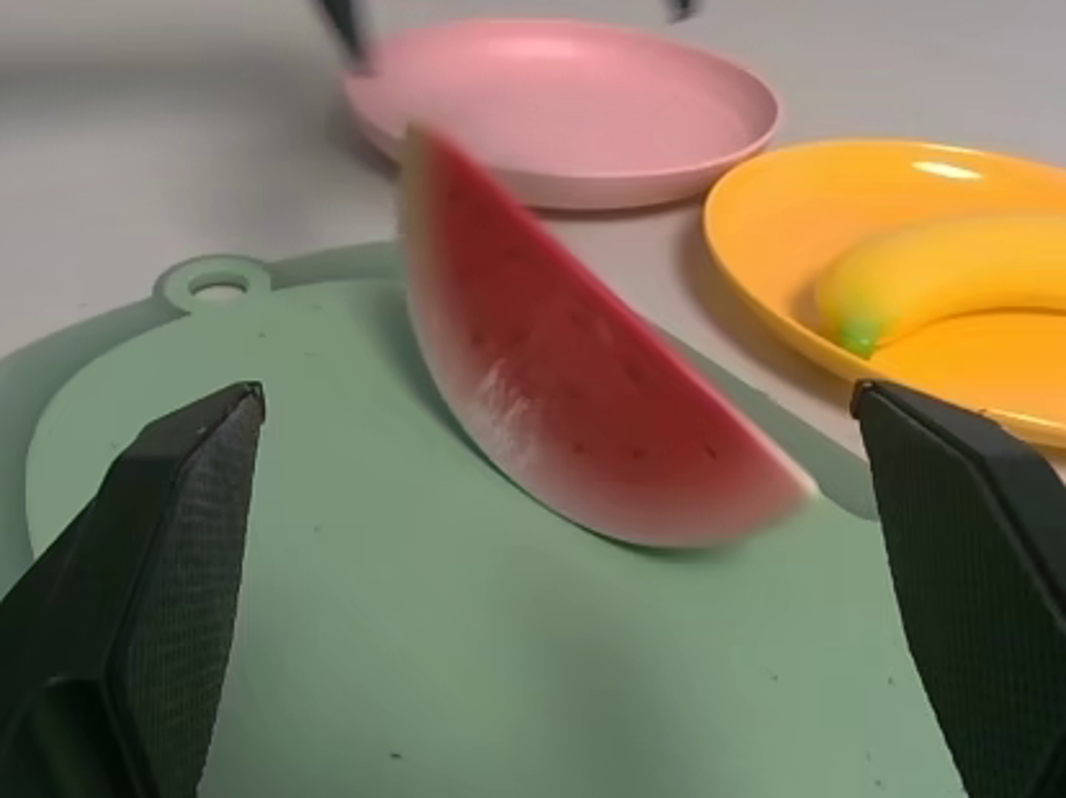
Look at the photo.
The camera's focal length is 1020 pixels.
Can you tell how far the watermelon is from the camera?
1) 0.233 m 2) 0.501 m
1
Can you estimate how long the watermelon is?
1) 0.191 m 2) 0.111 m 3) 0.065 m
2
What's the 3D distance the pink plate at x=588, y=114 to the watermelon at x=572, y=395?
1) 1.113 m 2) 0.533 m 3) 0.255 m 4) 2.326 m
3
